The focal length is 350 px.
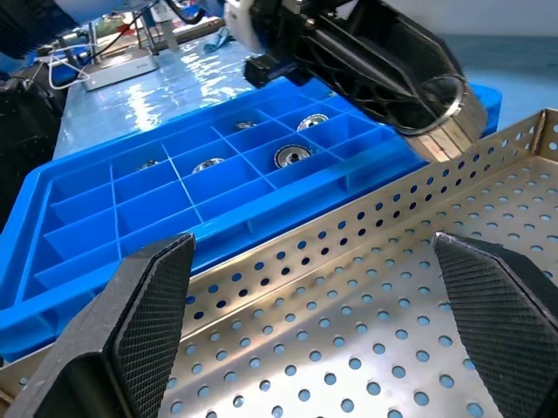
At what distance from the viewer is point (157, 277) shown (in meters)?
0.076

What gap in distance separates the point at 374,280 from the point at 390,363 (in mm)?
55

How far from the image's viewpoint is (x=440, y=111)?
0.138 metres

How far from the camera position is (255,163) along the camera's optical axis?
317 millimetres

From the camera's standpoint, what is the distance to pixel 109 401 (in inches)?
2.33

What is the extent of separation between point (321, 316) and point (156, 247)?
0.143 m

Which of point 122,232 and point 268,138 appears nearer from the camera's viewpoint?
point 122,232

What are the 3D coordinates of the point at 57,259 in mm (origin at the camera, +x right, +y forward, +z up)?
(-171, 271, -40)

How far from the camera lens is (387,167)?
9.28 inches

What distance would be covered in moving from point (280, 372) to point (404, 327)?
0.071 metres

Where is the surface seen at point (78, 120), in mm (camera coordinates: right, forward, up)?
(-436, 766, 197)

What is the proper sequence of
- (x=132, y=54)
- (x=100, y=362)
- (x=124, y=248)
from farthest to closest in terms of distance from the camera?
(x=132, y=54), (x=124, y=248), (x=100, y=362)

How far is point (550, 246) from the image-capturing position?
20.6 centimetres

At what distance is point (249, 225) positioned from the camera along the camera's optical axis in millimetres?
205

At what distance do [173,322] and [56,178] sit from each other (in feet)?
1.078

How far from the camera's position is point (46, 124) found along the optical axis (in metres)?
0.830

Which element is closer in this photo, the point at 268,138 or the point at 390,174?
the point at 390,174

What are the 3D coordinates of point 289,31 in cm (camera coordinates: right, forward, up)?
(0.8, 16.2, 8.4)

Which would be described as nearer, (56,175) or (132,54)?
(56,175)

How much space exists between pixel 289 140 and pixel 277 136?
38 mm

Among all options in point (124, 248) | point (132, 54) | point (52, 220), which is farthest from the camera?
point (132, 54)

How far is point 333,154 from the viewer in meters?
0.274

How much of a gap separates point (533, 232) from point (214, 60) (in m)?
0.918
